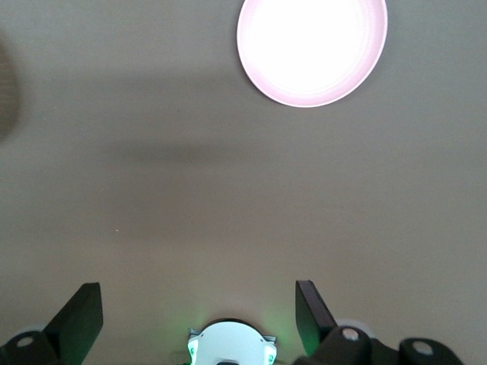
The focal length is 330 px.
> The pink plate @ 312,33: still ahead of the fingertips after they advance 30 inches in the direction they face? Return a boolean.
False
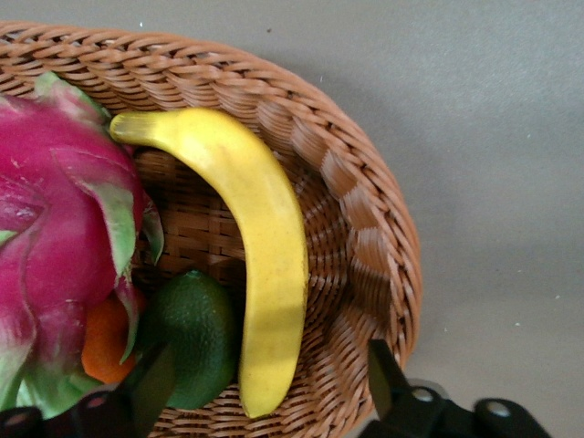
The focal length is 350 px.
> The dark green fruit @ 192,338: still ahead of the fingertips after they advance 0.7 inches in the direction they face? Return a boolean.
True
